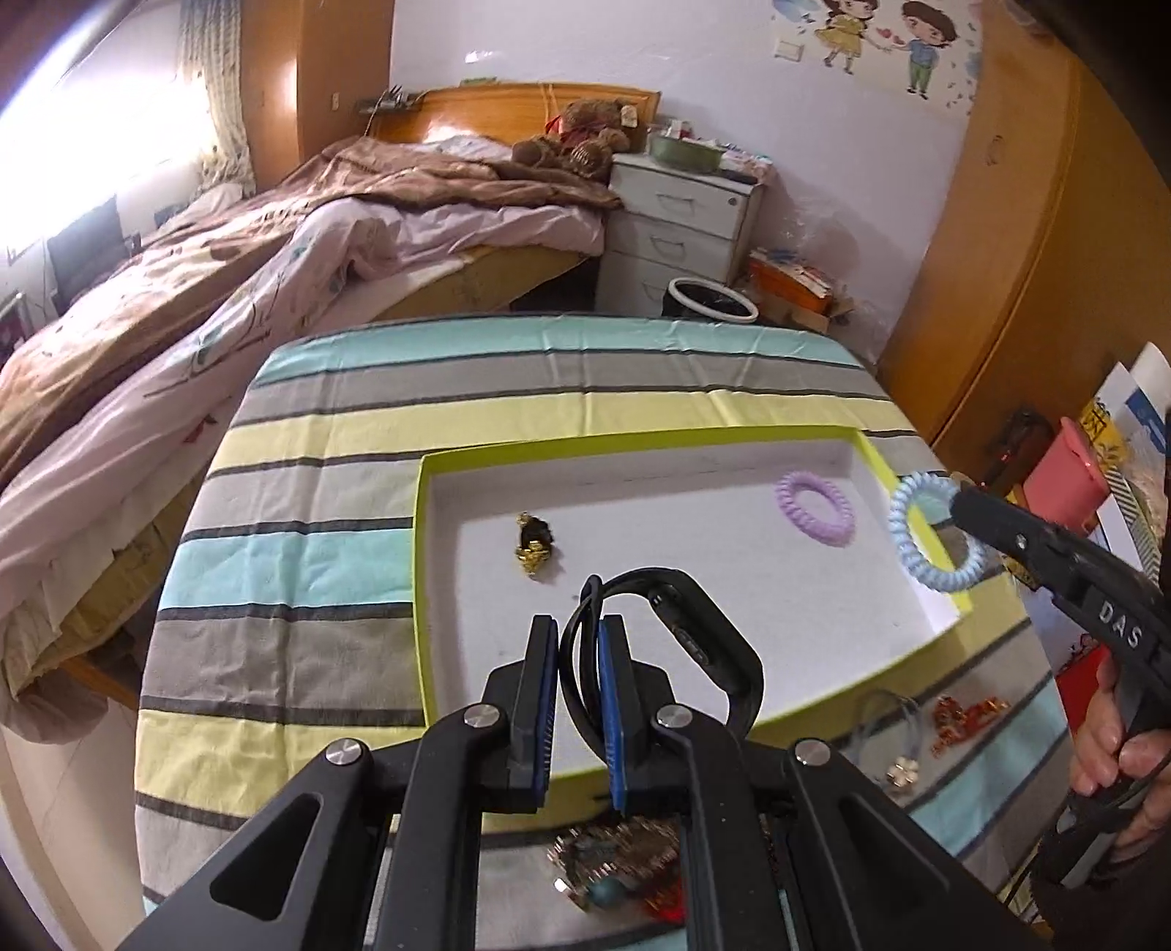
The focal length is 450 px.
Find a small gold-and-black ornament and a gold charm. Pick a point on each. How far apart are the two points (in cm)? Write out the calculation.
Small gold-and-black ornament: at (533, 544), depth: about 20.1 cm
Gold charm: at (889, 738), depth: about 16.5 cm
Offset in the image plane: about 20.2 cm
Depth offset = 20.1 - 16.5 = 3.6 cm
Total distance = sqrt(offset in the image plane^2 + depth offset^2) = sqrt(20.2^2 + 3.6^2) = 20.5 cm
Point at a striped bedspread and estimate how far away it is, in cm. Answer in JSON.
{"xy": [309, 555], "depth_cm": 19.8}
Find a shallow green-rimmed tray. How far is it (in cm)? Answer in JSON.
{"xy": [419, 586], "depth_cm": 17.0}
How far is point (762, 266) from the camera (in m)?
1.187
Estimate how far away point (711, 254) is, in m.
1.059
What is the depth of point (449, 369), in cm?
30.7
